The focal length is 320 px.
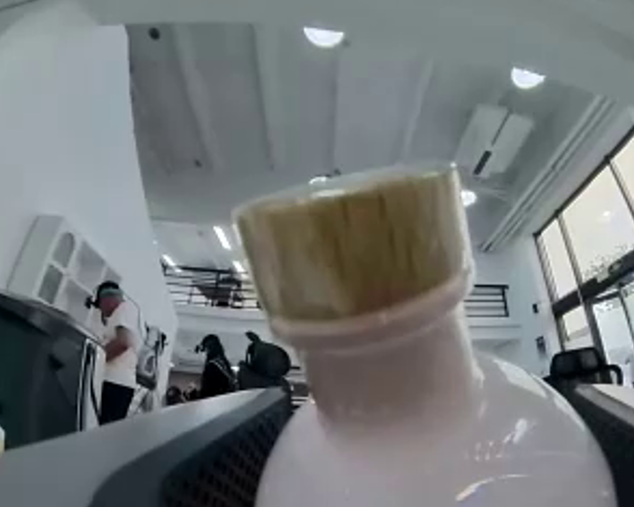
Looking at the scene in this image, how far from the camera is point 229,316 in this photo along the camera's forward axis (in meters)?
6.555

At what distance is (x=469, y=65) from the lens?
444.3cm

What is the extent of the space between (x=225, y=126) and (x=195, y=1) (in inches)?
220.23

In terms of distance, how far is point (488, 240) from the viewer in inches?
261.03

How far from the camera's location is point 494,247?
262.70 inches

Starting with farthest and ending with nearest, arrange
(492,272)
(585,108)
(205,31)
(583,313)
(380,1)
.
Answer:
(492,272)
(205,31)
(583,313)
(585,108)
(380,1)

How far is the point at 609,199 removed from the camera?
3.772 metres

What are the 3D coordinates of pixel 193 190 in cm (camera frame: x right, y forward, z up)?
(-275.8, 742.3, 132.8)

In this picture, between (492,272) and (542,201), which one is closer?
(542,201)

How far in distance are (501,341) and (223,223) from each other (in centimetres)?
658.6

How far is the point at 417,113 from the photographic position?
5.434 meters

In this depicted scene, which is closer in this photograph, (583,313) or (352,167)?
(583,313)

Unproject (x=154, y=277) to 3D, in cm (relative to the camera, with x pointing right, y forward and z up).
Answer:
(-191.8, 395.9, -28.2)

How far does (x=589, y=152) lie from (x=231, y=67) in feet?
20.930

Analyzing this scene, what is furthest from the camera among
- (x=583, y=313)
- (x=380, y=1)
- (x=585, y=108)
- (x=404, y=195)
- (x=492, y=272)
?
(x=492, y=272)

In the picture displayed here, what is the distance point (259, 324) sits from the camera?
6.484 meters

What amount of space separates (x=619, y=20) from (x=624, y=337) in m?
4.539

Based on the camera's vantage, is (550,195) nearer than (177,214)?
Yes

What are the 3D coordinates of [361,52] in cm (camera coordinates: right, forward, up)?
(54.2, 481.9, 325.4)

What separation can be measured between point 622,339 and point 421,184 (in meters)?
5.643

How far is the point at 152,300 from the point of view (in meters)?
3.937

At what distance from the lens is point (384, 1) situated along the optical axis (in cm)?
120.7

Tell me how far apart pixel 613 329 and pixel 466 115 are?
14.942 ft
